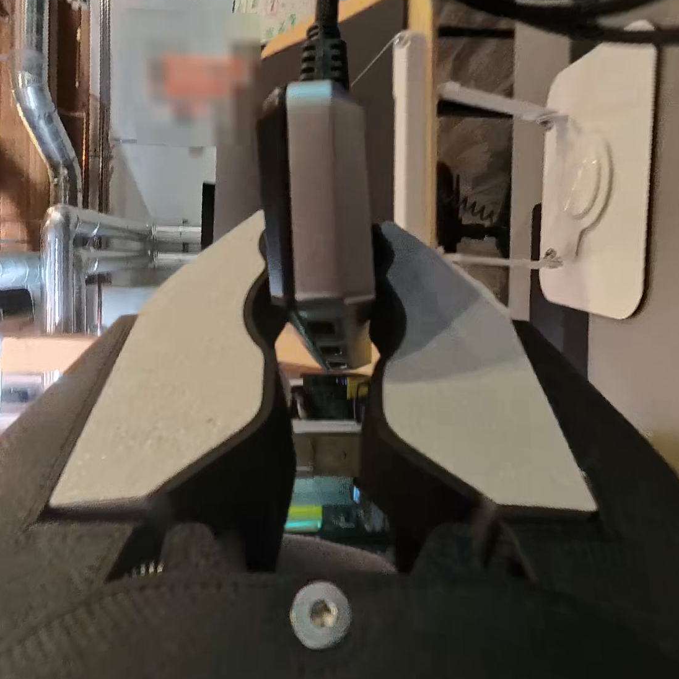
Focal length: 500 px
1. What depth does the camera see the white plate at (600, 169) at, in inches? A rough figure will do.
16 inches
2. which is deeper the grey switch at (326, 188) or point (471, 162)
Point (471, 162)
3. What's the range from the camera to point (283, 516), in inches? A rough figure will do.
7 inches
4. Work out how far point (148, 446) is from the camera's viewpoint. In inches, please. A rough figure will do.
3 inches
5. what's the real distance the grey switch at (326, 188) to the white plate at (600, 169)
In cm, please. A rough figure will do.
41 centimeters
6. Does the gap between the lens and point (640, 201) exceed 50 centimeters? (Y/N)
N
